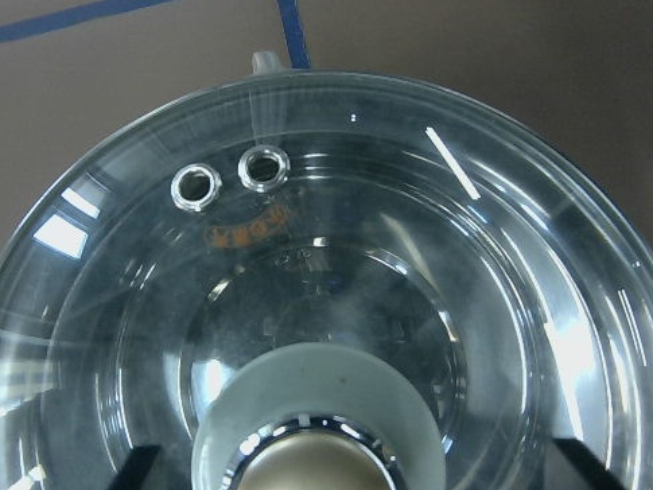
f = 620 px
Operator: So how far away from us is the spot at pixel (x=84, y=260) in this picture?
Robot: Approximately 21.5 centimetres.
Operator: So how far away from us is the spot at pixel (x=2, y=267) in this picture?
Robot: Approximately 20.2 centimetres.
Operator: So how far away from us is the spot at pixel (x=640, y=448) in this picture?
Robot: Approximately 20.4 centimetres.
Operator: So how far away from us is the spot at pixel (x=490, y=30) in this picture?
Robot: Approximately 33.4 centimetres.
